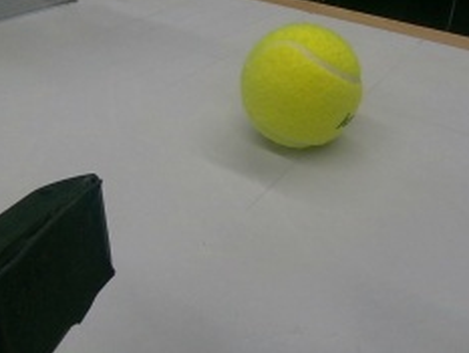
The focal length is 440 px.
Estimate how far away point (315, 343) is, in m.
0.157
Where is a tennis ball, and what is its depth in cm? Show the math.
Pixel: (302, 87)
Edges: (301, 25), (301, 146)
Size in pixels = 146 - 25 = 121 px
Real size: about 6.1 cm
Depth = focal length * real size / size in pixels = 440 * 6.1 / 121 = 22.2 cm
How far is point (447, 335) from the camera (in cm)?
16.3
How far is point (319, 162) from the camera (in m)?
0.244
